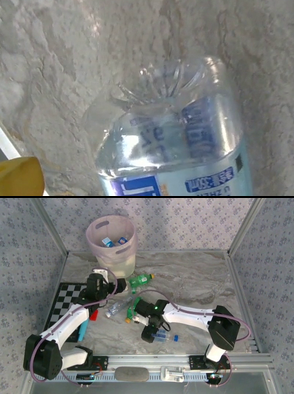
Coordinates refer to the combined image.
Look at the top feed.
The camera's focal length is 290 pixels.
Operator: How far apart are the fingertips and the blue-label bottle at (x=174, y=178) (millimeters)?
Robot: 5 mm, roughly.
